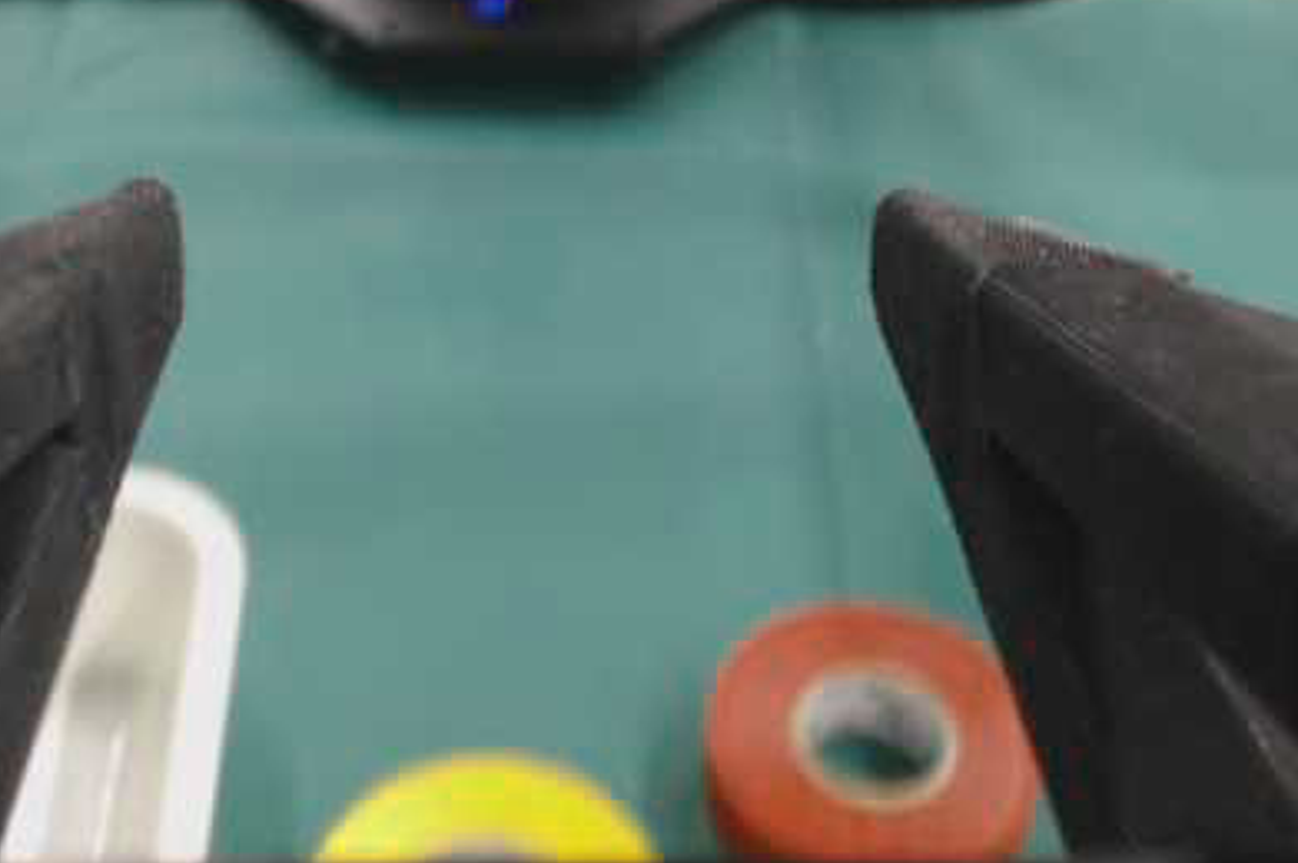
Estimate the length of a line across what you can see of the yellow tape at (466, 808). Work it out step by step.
True span ≈ 5.8 cm
Opposite edges: (349, 812), (621, 809)
Apparent span = √((621 − 349)² + (812 − 809)²) = 272 px
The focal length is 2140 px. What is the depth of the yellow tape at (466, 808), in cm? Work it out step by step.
Depth = focal length × true span ÷ apparent span = 2140 × 5.8 ÷ 272 = 45.6 cm
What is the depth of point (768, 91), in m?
0.702
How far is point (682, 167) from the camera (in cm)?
67.3
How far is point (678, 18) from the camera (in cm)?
70.0
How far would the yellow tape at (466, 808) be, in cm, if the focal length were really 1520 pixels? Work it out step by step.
Depth = focal length × true span ÷ apparent span = 1520 × 5.8 ÷ 272 = 32.4 cm
